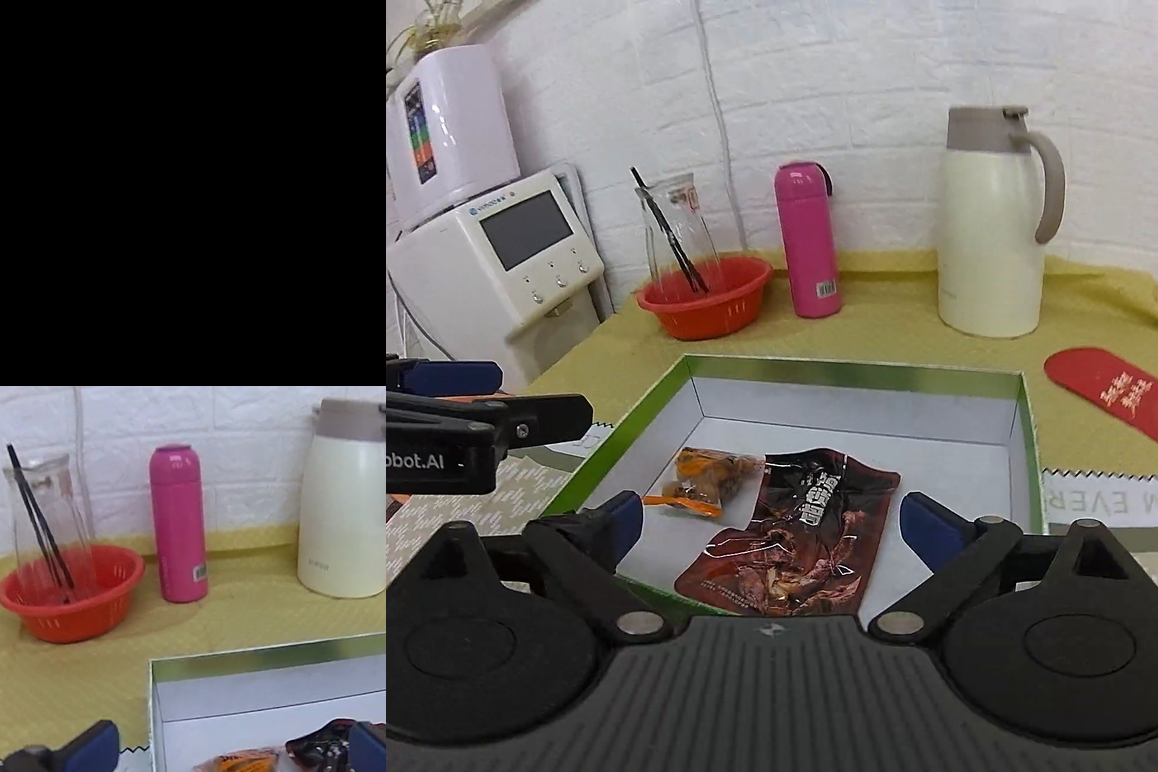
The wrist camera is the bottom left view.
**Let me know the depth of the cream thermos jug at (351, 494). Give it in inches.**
20 inches.

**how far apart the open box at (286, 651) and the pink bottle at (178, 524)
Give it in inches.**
10 inches.

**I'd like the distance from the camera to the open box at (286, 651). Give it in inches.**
14 inches.

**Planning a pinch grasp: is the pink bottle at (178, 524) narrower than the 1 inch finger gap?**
No.

